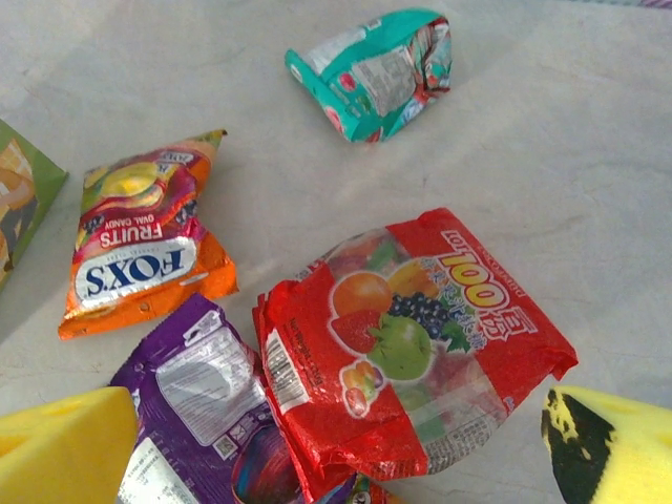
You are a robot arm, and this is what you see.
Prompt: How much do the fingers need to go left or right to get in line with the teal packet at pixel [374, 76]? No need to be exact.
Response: Right 0.03 m.

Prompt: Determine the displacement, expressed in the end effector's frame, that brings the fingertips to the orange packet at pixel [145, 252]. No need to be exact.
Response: Left 0.14 m, down 0.06 m and forward 0.20 m.

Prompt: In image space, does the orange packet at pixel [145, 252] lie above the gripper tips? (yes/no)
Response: Yes.

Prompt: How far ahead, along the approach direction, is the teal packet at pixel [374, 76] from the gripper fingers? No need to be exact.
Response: Around 0.30 m.

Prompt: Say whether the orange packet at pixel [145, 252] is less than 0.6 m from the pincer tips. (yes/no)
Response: Yes.

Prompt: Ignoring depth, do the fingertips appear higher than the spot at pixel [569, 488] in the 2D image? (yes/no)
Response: Yes.

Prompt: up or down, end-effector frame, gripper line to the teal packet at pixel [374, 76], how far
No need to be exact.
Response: Up 0.05 m.

